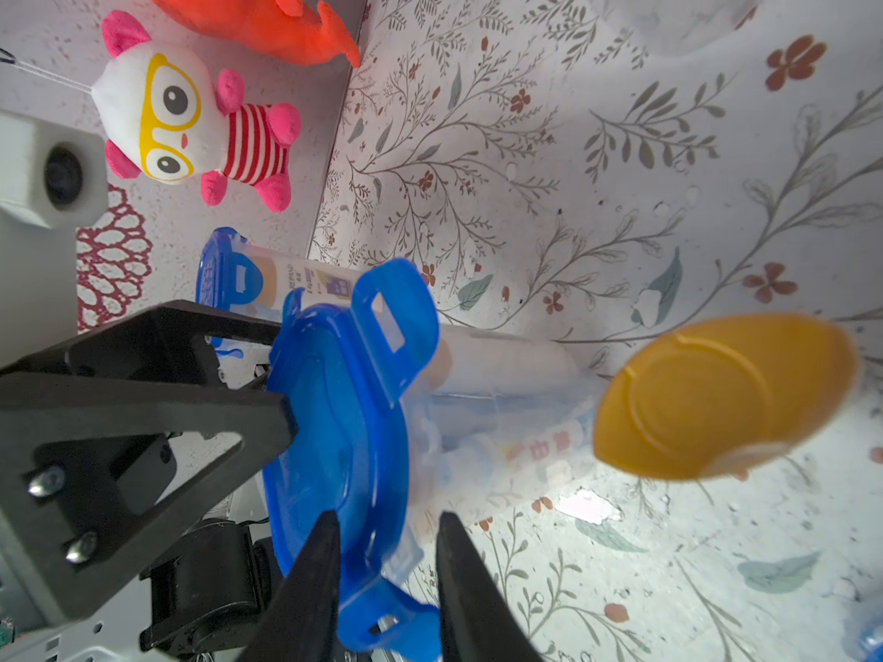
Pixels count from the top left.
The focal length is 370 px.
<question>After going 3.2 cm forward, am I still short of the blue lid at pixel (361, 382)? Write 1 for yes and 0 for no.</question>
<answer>0</answer>
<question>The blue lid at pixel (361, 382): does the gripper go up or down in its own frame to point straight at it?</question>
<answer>up</answer>
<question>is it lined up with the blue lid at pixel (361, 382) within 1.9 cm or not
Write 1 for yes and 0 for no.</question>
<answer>0</answer>
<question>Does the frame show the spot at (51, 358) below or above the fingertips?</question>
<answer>above</answer>
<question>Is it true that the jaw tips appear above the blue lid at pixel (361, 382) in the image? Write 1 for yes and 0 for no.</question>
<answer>0</answer>
